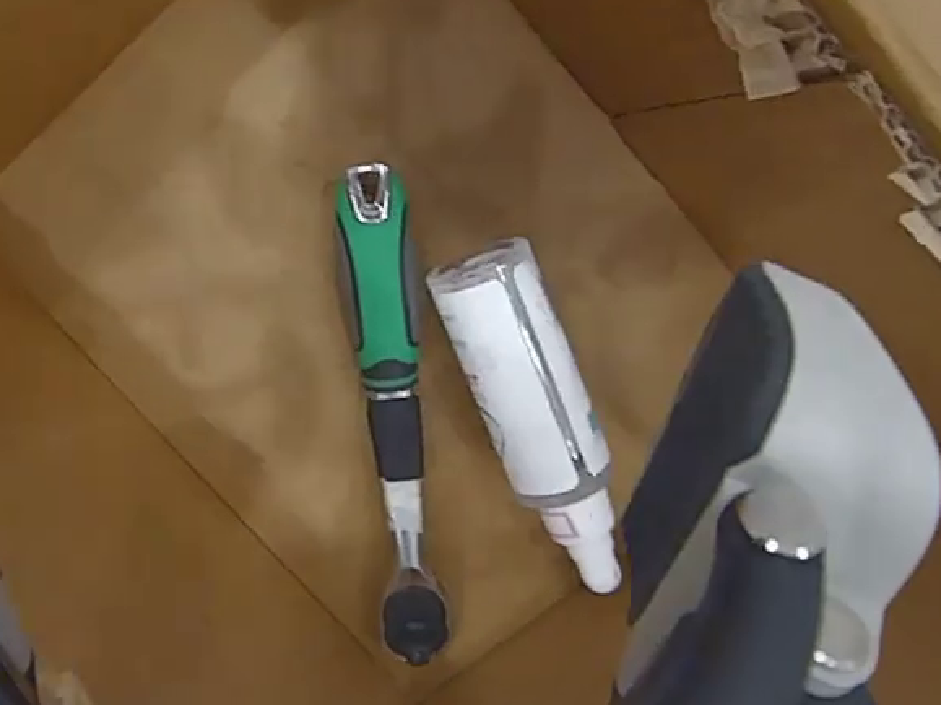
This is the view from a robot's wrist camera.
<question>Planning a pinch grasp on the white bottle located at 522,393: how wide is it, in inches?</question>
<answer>roughly 1.5 inches</answer>
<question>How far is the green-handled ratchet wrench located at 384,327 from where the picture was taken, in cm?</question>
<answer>roughly 29.0 centimetres</answer>
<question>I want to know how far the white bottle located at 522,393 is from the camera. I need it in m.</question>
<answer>roughly 0.273 metres</answer>
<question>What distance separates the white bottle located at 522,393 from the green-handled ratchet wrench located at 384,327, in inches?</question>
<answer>roughly 2.2 inches</answer>
